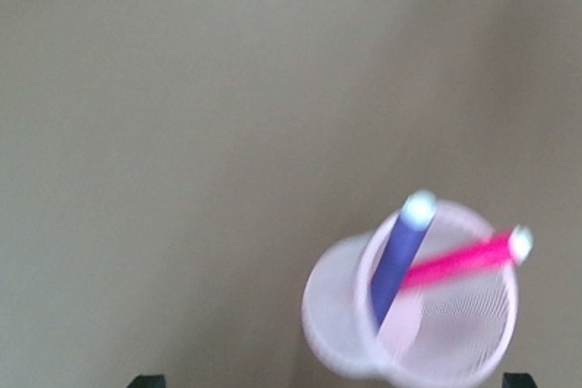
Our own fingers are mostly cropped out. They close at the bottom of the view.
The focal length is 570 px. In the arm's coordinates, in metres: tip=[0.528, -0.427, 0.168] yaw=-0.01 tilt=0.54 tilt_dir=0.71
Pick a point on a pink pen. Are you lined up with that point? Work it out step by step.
Pink pen: pixel (508, 246)
Going straight down, the gripper lands at: (227, 357)
Gap right in the picture ≈ 0.112 m
Gap up in the picture ≈ 0.051 m
Picture right, in the arm's axes = (cos(yaw), sin(yaw)) = (cos(-0.01), sin(-0.01)) = (1.000, -0.010)
Picture up, in the arm's axes = (-sin(yaw), cos(yaw)) = (0.010, 1.000)
Move = gap right × picture right + gap up × picture up = 0.112 × (1.000, -0.010) + 0.051 × (0.010, 1.000) = (0.113, 0.050) m
Goal = tip + move = (0.528, -0.427) + (0.113, 0.050) = (0.641, -0.377) m
Distance to move = √(0.113² + 0.050²) = 0.124 m
Lined up (within 0.02 m)? 0.124 ≥ 0.02, so no
